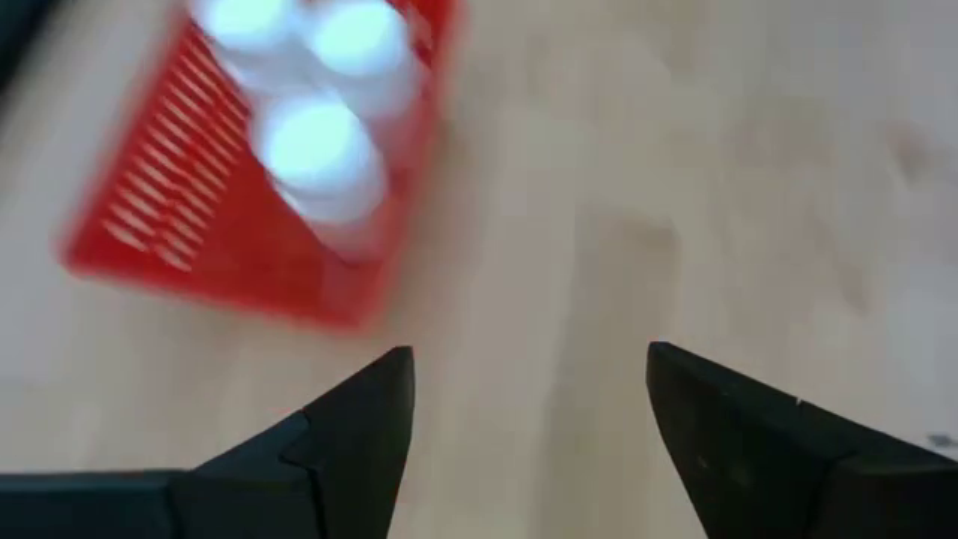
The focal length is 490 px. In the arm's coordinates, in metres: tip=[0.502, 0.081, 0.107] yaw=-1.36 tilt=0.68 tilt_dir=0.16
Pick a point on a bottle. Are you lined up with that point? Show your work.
Bottle: at (315, 148)
Going straight down, the gripper lands at: (497, 399)
Gap right in the image ≈ -0.064 m
Gap up in the image ≈ 0.074 m
Image right, in the arm's axes = (cos(yaw), sin(yaw)) = (cos(-1.36), sin(-1.36)) = (0.209, -0.978)
Image up, in the arm's axes = (-sin(yaw), cos(yaw)) = (0.978, 0.209)
Move = gap right · image right + gap up · image up = -0.064 · (0.209, -0.978) + 0.074 · (0.978, 0.209) = (0.059, 0.078) m
Goal = tip + move = (0.502, 0.081) + (0.059, 0.078) = (0.561, 0.159) m
Length of the move = √(0.059² + 0.078²) = 0.098 m
Lined up (within 0.02 m)? 0.098 ≥ 0.02, so no
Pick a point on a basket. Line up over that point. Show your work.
Basket: at (187, 231)
Going straight down, the gripper lands at: (497, 399)
Gap right in the image ≈ -0.138 m
Gap up in the image ≈ 0.071 m
Image right, in the arm's axes = (cos(yaw), sin(yaw)) = (cos(-1.36), sin(-1.36)) = (0.209, -0.978)
Image up, in the arm's axes = (-sin(yaw), cos(yaw)) = (0.978, 0.209)
Move = gap right · image right + gap up · image up = -0.138 · (0.209, -0.978) + 0.071 · (0.978, 0.209) = (0.041, 0.150) m
Goal = tip + move = (0.502, 0.081) + (0.041, 0.150) = (0.543, 0.231) m
Length of the move = √(0.041² + 0.150²) = 0.156 m
Lined up to begin with (within 0.02 m)? 0.156 ≥ 0.02, so no
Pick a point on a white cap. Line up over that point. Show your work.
White cap: at (247, 24)
Going straight down, the gripper lands at: (497, 399)
Gap right in the image ≈ -0.094 m
Gap up in the image ≈ 0.125 m
Image right, in the arm's axes = (cos(yaw), sin(yaw)) = (cos(-1.36), sin(-1.36)) = (0.209, -0.978)
Image up, in the arm's axes = (-sin(yaw), cos(yaw)) = (0.978, 0.209)
Move = gap right · image right + gap up · image up = -0.094 · (0.209, -0.978) + 0.125 · (0.978, 0.209) = (0.103, 0.118) m
Goal = tip + move = (0.502, 0.081) + (0.103, 0.118) = (0.605, 0.199) m
Length of the move = √(0.103² + 0.118²) = 0.157 m
Lined up to begin with (within 0.02 m)? 0.157 ≥ 0.02, so no
